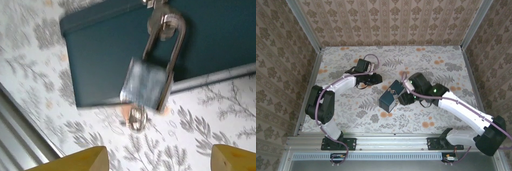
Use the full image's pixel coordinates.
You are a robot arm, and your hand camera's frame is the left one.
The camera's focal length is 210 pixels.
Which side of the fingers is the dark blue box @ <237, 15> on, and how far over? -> From here, 5.0 cm right.
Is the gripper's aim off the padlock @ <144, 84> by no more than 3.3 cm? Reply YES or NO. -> YES
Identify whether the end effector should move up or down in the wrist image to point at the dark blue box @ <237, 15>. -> It has to go up to point at the dark blue box @ <237, 15>.
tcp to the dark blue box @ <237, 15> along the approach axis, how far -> About 6.6 cm along the axis.
